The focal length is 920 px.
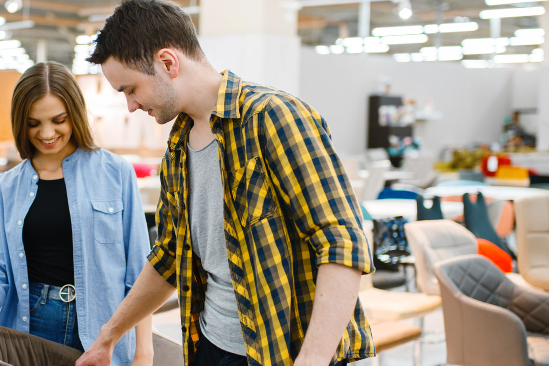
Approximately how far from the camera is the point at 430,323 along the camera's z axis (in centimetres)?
720

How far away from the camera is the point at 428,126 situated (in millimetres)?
19491

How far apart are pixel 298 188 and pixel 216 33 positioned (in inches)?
513

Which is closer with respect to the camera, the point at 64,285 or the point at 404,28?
the point at 64,285

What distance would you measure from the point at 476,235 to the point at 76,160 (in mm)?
4342

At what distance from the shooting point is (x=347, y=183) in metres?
1.65

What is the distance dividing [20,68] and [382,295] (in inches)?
822

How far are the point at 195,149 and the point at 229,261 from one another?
0.25m

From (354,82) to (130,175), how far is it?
51.1 ft

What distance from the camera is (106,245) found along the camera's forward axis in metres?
2.31

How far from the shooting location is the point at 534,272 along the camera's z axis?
437 cm

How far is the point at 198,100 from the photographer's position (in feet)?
5.62

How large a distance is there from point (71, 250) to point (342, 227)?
0.98m

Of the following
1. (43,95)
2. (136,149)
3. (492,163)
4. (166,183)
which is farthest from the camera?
(136,149)

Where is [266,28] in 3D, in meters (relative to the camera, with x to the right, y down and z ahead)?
(-0.14, -2.36, 14.15)

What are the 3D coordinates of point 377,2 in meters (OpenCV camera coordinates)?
(2.20, -3.91, 20.41)

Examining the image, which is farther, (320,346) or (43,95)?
(43,95)

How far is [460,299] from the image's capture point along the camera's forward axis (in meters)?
3.54

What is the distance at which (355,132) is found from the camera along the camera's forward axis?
58.8 feet

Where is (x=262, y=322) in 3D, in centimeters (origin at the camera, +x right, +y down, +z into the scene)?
(-2, 24, 161)

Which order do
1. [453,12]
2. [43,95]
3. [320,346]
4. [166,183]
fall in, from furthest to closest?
[453,12] → [43,95] → [166,183] → [320,346]

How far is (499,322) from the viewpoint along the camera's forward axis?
135 inches

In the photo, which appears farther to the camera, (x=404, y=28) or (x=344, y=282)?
(x=404, y=28)
